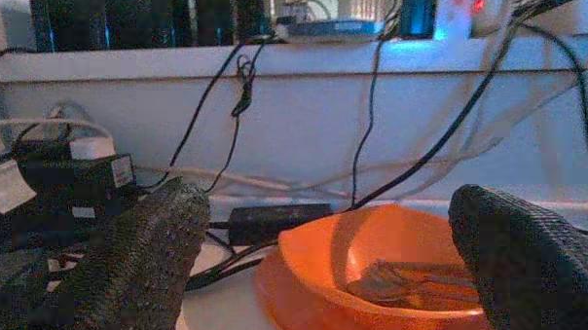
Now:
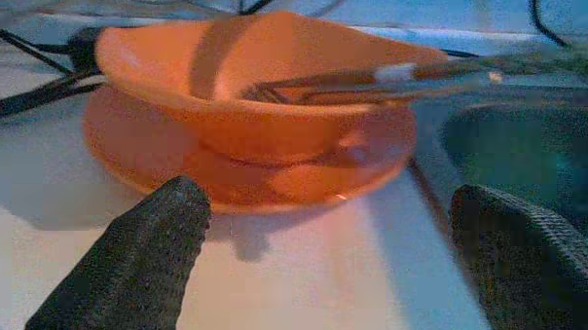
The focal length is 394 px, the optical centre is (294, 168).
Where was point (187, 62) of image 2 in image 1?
[328, 250]
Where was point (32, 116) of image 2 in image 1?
[213, 287]
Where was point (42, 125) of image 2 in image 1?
[223, 296]
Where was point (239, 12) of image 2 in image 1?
[353, 197]
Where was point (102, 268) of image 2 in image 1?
on the gripper
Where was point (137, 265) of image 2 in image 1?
on the gripper
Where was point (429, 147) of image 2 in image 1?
hidden
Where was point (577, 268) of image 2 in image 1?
on the gripper
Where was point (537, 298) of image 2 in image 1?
on the gripper
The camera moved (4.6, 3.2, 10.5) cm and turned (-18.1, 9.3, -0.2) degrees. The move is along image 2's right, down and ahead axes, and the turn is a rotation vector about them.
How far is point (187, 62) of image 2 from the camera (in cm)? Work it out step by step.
Match in image 1: (328, 250)
Lens distortion: small
Corrected for the turn = (328, 250) rotated by (18.1, -9.3, 0.2) degrees = (263, 124)
Parallax in x = 263 - 187 = 76 px
Pixels from centre = 263 - 294 = -31 px
Depth = (focal length × move right - pixels from centre × move ahead) / parallax = (394 × 4.6 - (-31) × 10.5) / 76 = (1812.4 - (-325.5)) / 76 = 2137.9 / 76 = 28.1 cm
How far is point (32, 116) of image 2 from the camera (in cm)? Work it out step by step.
Match in image 1: (213, 287)
Lens distortion: small
Corrected for the turn = (213, 287) rotated by (18.1, -9.3, 0.2) degrees = (148, 161)
Parallax in x = 148 - 32 = 116 px
Pixels from centre = 148 - 294 = -146 px
Depth = (focal length × move right - pixels from centre × move ahead) / parallax = (394 × 4.6 - (-146) × 10.5) / 116 = (1812.4 - (-1533)) / 116 = 3345.4 / 116 = 28.8 cm
